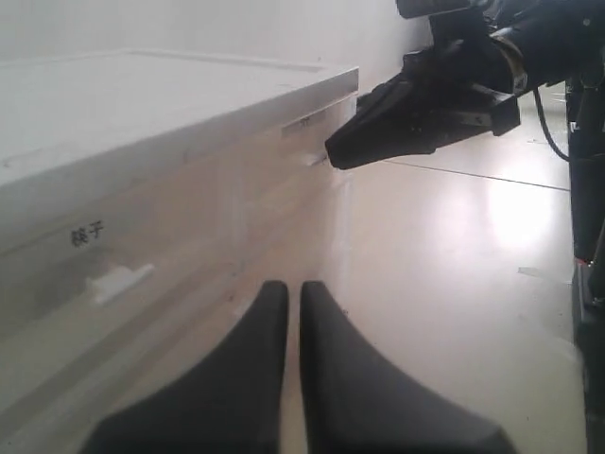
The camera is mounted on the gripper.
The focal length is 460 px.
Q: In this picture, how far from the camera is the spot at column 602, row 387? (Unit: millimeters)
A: It's about 373 millimeters away.
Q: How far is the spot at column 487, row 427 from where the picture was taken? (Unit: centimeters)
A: About 5.4 centimeters from the camera.
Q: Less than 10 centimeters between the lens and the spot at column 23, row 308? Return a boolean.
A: false
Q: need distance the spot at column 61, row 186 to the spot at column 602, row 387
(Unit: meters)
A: Looks like 0.417 meters.
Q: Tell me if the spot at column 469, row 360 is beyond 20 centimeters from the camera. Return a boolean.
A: true
